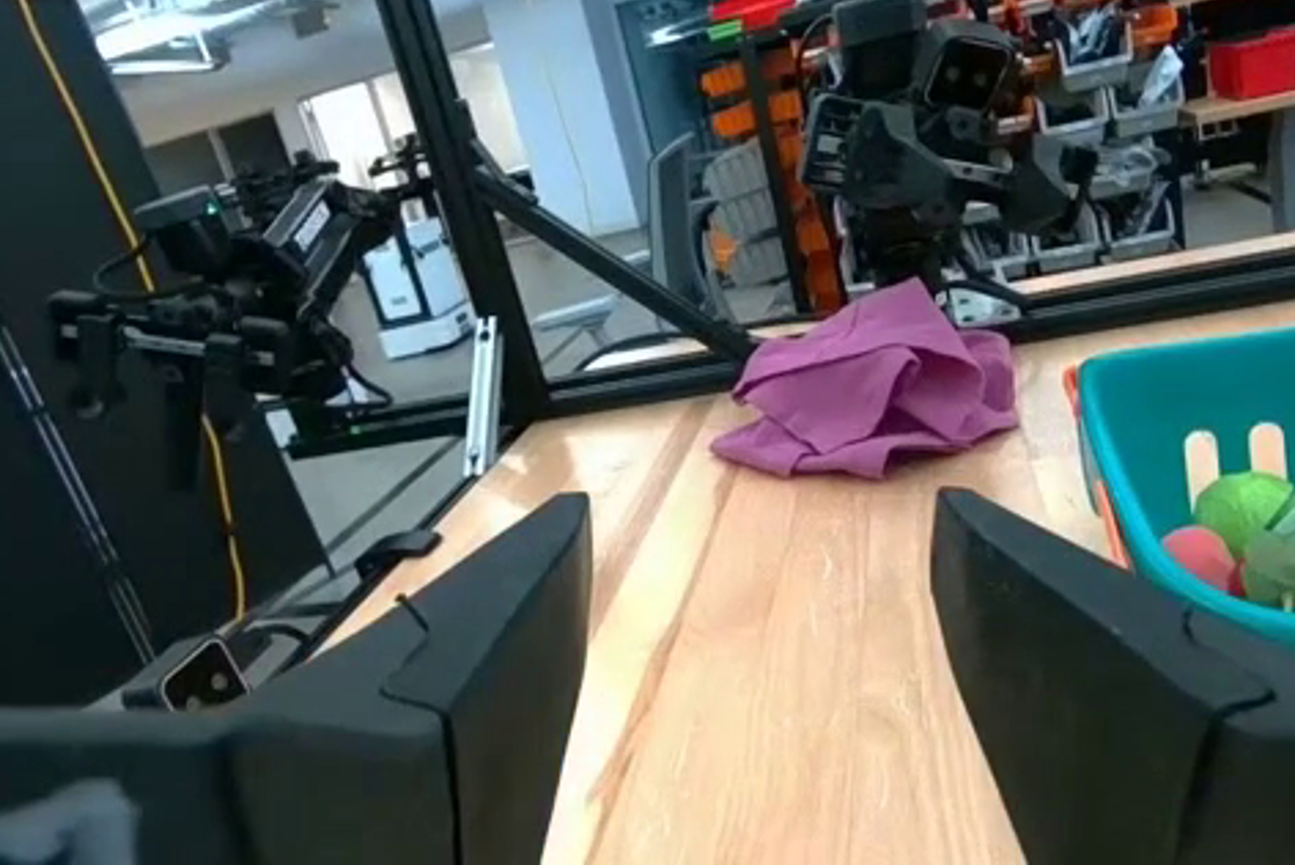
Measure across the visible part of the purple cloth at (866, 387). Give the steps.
Actual span ≈ 21.2 cm
Opposite edges: (719, 437), (1005, 341)
Apparent span = sqrt((1005 - 719)^2 + (437 - 341)^2) = 302 px
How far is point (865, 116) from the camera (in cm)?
51.2
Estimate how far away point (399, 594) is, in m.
0.570
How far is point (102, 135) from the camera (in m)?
2.272
